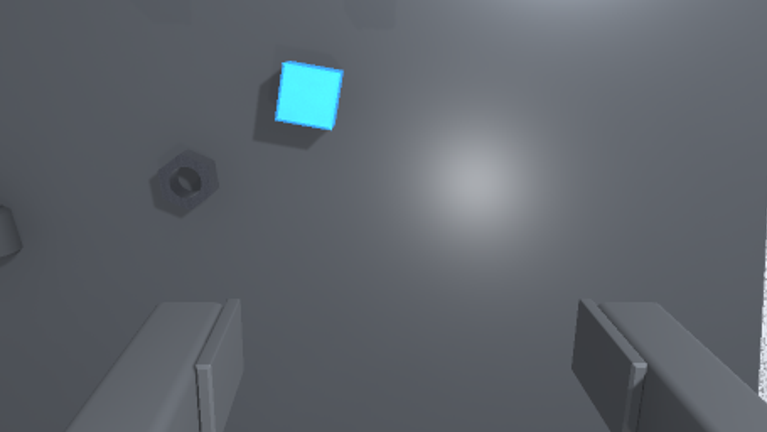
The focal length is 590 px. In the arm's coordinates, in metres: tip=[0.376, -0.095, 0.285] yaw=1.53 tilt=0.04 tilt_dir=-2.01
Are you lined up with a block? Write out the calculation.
Block: at (309, 95)
Going straight down, the gripper lands at: (390, 145)
Offset right in the image ≈ -0.038 m
Offset up in the image ≈ 0.028 m
Image right, in the arm's axes = (cos(yaw), sin(yaw)) = (cos(1.53), sin(1.53)) = (0.041, 0.999)
Image up, in the arm's axes = (-sin(yaw), cos(yaw)) = (-0.999, 0.041)
Move = offset right × image right + offset up × image up = -0.038 × (0.041, 0.999) + 0.028 × (-0.999, 0.041) = (-0.030, -0.037) m
New position = tip + move = (0.376, -0.095) + (-0.030, -0.037) = (0.346, -0.132) m
Distance to move = √((-0.030)² + (-0.037)²) = 0.048 m
Lined up (within 0.02 m)? 0.048 ≥ 0.02, so no
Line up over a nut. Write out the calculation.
Nut: at (176, 186)
Going straight down, the gripper lands at: (390, 145)
Offset right in the image ≈ -0.110 m
Offset up in the image ≈ -0.022 m
Image right, in the arm's axes = (cos(yaw), sin(yaw)) = (cos(1.53), sin(1.53)) = (0.041, 0.999)
Image up, in the arm's axes = (-sin(yaw), cos(yaw)) = (-0.999, 0.041)
Move = offset right × image right + offset up × image up = -0.110 × (0.041, 0.999) + (-0.022) × (-0.999, 0.041) = (0.017, -0.111) m
New position = tip + move = (0.376, -0.095) + (0.017, -0.111) = (0.393, -0.206) m
Distance to move = √(0.017² + (-0.111)²) = 0.112 m
Lined up before moving (within 0.02 m)? 0.112 ≥ 0.02, so no
